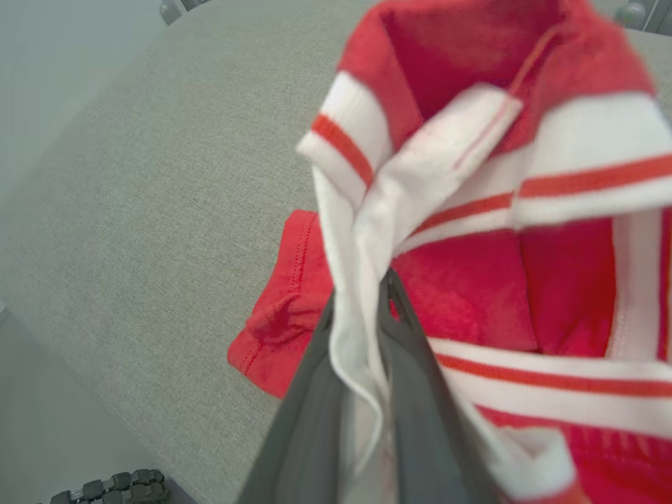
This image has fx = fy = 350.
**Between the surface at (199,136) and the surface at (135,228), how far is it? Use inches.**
About 4.1 inches apart.

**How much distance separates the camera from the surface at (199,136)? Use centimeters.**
It's roughly 33.9 centimeters from the lens.

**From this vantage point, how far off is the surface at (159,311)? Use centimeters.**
Somewhere near 27.6 centimeters.

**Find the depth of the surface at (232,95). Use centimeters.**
I'd say 35.5 centimeters.

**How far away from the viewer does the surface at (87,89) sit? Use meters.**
Roughly 0.750 meters from the viewpoint.

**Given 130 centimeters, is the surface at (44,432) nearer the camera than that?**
yes

